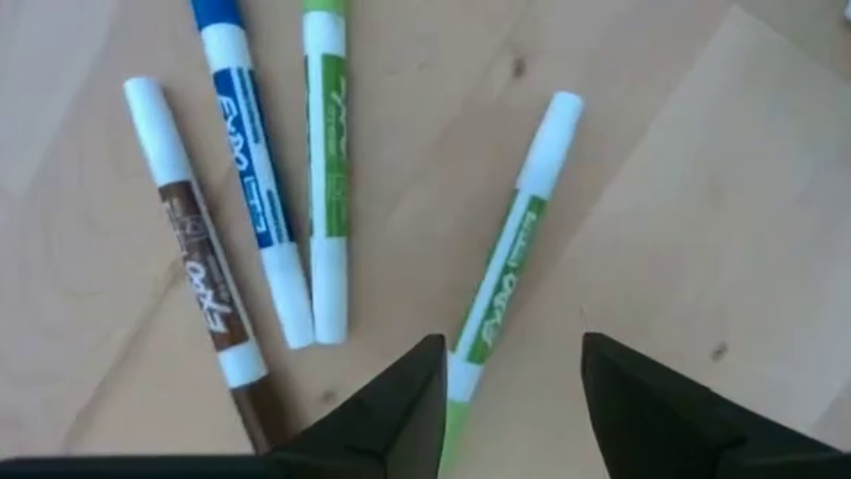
(1) What's the along-axis gap between the gripper tips and the green-and-white marker at <330, 206>?
Solution: 2.6 cm ahead.
(2) What's the along-axis gap between the gripper tips and the blue marker at <219, 22>?
Solution: 3.6 cm ahead.
(3) Operator check: the blue marker at <219, 22> left or right of TCP?
Solution: I'd say left.
(4) how much sideways and how much vertical for the gripper to target the green-and-white marker at <330, 206>
Solution: It needs 4.6 cm to the left and 2.8 cm up.
(5) In this wrist-cam shot, should you move up or down to point straight at the blue marker at <219, 22>?
Solution: Up in the wrist-cam view.
